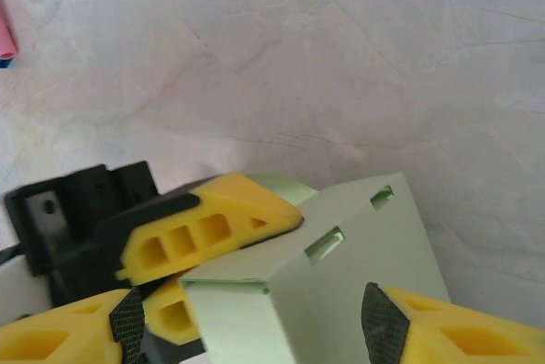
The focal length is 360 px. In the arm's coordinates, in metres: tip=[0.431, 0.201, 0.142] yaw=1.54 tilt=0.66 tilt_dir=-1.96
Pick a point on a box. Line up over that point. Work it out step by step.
Box: at (276, 303)
Going straight down, the gripper lands at: (255, 305)
Error right in the image ≈ 0.006 m
Error up in the image ≈ 0.003 m
Image right, in the arm's axes = (cos(yaw), sin(yaw)) = (cos(1.54), sin(1.54)) = (0.031, 1.000)
Image up, in the arm's axes = (-sin(yaw), cos(yaw)) = (-1.000, 0.031)
Move = error right * image right + error up * image up = 0.006 * (0.031, 1.000) + 0.003 * (-1.000, 0.031) = (-0.003, 0.006) m
New position = tip + move = (0.431, 0.201) + (-0.003, 0.006) = (0.428, 0.207) m
Length of the move = sqrt((-0.003)^2 + 0.006^2) = 0.007 m
Lined up before the move (within 0.02 m)? 0.007 < 0.02, so yes
